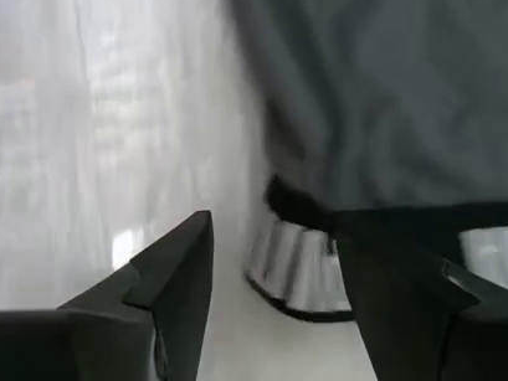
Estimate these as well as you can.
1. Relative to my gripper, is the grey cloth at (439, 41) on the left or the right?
Right
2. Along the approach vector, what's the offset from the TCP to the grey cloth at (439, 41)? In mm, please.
111 mm
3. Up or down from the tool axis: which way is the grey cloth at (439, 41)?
Up
